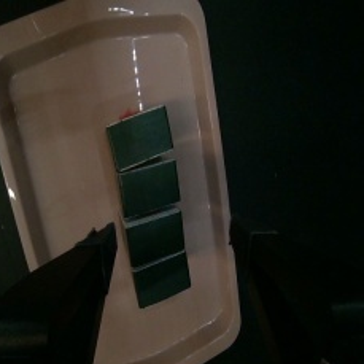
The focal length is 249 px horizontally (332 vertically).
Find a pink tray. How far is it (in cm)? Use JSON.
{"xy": [53, 95], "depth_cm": 17.1}
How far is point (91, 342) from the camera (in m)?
0.11
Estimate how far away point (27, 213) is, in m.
0.18
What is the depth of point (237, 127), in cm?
20.3
